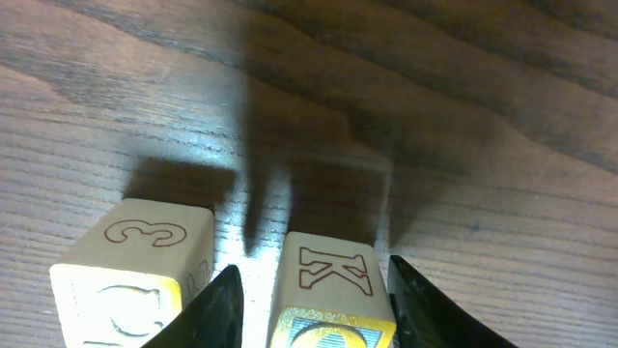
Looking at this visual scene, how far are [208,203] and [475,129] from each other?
8.2 centimetres

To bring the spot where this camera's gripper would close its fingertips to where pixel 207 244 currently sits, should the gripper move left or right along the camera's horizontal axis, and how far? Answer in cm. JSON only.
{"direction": "left", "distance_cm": 2.9}

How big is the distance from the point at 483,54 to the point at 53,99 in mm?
114

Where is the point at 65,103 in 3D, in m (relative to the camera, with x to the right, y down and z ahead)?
(-0.066, -0.019, 0.085)

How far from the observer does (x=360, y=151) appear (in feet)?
0.30

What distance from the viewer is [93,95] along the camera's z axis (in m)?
0.08

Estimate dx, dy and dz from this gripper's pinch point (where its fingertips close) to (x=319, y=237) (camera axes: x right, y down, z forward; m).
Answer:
(0.004, -0.014, 0.005)

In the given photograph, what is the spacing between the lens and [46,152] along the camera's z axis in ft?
0.30

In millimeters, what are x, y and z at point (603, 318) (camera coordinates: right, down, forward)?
(111, 54, 116)

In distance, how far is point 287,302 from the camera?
7.6 cm

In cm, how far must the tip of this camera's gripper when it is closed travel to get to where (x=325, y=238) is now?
1.6

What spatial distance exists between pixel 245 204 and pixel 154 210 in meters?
0.03

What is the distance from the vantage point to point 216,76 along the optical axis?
0.08 m

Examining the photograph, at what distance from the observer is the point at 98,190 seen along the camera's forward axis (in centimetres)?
9.5

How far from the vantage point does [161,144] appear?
0.09 m

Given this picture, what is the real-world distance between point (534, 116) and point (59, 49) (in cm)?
12.7

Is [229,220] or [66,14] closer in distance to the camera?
[66,14]

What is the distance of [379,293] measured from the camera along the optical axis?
0.08m

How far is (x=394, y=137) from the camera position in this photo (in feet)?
0.29

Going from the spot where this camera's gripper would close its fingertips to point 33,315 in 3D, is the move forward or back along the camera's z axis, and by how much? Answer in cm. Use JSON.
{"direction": "forward", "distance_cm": 2.2}

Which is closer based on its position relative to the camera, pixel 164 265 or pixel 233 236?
pixel 164 265

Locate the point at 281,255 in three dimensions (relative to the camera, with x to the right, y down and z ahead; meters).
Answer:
(-0.008, 0.026, 0.097)

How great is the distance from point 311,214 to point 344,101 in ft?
0.12
